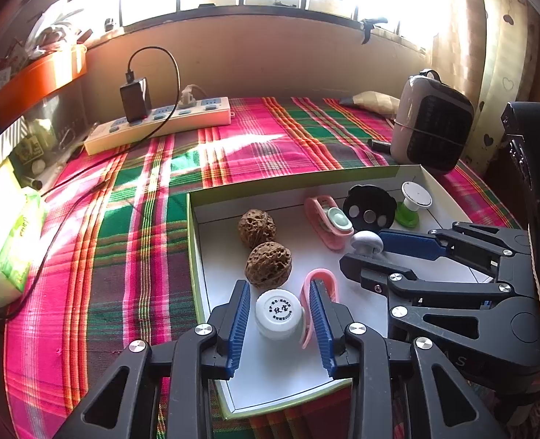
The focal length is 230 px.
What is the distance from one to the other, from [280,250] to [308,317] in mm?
44

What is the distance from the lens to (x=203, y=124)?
12.11 inches

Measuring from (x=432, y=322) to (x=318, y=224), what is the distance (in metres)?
0.117

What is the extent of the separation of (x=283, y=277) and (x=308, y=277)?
15 mm

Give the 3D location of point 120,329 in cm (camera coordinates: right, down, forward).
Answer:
(-10.4, 7.4, 11.7)

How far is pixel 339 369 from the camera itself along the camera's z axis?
6.1 cm

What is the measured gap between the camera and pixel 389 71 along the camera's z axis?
1.500 ft

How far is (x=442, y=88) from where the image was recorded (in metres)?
0.177

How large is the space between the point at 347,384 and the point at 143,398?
84mm

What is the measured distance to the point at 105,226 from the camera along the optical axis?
17.6 centimetres

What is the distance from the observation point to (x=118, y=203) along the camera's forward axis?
0.197 m

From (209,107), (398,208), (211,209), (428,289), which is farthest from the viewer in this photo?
(209,107)

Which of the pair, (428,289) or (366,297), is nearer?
(428,289)

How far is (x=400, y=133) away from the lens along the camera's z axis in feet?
0.778

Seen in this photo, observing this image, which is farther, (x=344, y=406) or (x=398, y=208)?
(x=398, y=208)

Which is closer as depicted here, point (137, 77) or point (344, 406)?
point (344, 406)

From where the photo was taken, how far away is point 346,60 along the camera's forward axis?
432mm

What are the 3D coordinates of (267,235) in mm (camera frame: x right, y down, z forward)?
(-2, 11, 153)

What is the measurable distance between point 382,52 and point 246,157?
0.517 metres

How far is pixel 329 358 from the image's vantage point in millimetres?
67

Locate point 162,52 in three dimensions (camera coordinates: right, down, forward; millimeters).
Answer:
(-236, -362, 348)

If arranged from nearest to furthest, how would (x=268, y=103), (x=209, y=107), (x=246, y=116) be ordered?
(x=209, y=107) < (x=246, y=116) < (x=268, y=103)

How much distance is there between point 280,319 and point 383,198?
127 millimetres
